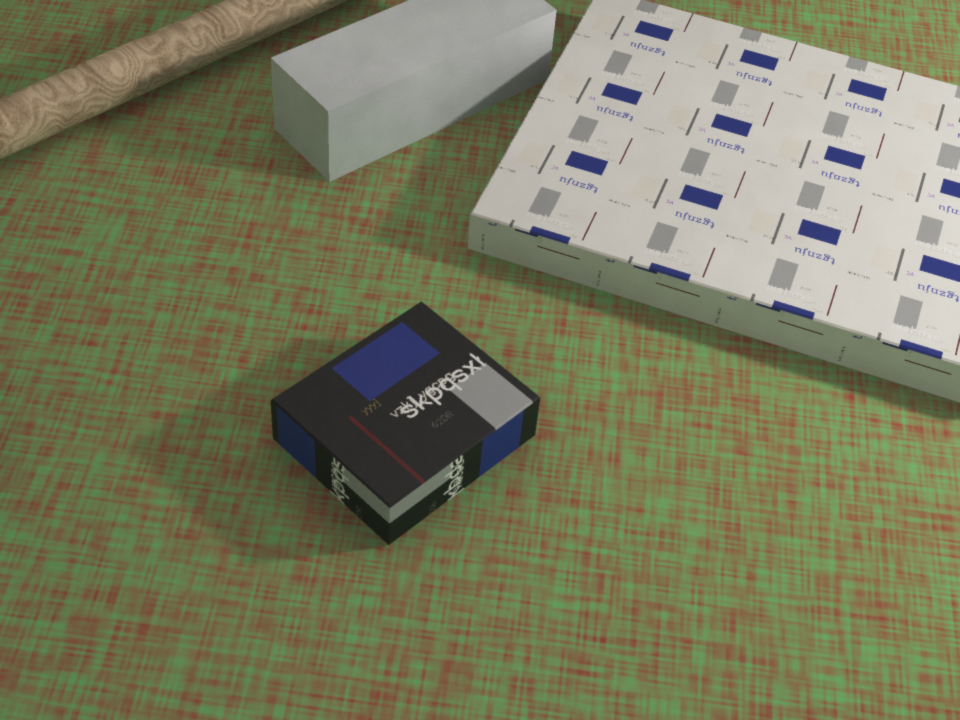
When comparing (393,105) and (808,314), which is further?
(393,105)

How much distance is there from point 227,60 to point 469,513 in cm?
30.1

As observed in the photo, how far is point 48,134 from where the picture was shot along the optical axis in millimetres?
714

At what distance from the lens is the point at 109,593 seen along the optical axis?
22.17 inches

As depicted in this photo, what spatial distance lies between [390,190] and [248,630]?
0.797 feet

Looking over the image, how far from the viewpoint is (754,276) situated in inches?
26.01

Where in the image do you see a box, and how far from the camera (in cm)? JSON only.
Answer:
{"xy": [404, 420], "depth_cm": 59.2}

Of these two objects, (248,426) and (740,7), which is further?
(740,7)

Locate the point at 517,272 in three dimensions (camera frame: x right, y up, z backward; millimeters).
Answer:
(17, 39, -685)

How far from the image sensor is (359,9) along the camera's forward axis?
0.806 metres

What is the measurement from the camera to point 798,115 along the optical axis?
0.735m

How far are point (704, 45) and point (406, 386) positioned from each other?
0.900 ft

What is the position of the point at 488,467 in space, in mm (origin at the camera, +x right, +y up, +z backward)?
(3, -43, -609)

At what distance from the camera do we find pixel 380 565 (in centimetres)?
57.9

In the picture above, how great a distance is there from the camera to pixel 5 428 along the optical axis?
610 mm

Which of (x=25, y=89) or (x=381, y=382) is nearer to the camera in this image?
(x=381, y=382)

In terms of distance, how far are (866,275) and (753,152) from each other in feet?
0.289

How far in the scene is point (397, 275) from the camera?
0.680 metres
